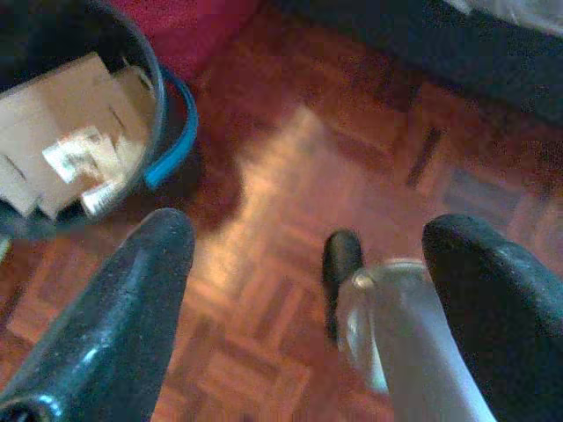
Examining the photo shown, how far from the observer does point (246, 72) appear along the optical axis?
0.68 m

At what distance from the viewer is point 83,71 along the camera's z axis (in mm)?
472

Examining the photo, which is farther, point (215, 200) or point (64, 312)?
point (215, 200)

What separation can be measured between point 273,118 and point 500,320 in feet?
2.10

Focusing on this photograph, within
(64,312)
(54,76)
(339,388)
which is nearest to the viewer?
(64,312)

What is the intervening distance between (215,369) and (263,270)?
0.20 metres

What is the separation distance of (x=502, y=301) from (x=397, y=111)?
0.65 meters

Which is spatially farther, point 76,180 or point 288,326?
point 288,326

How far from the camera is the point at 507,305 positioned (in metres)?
0.07

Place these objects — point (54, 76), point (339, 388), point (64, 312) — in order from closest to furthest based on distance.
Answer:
point (64, 312)
point (54, 76)
point (339, 388)

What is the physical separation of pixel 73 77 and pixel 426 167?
1.917 ft

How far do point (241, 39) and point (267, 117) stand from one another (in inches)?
6.62

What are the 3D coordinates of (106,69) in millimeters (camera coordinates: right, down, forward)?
(-243, -195, 483)

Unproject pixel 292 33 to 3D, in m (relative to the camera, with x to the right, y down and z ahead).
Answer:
(0.019, -0.346, 0.686)

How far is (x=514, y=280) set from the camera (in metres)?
0.07

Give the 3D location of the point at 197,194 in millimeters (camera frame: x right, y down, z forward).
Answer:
(-161, -29, 665)

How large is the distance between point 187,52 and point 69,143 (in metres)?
0.26

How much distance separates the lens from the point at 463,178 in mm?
643

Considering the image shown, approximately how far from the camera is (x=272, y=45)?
68.7cm

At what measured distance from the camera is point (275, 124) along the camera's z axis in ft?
2.20

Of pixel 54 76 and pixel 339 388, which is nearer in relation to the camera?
pixel 54 76

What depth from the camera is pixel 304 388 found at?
0.62 metres

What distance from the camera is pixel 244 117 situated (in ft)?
2.22
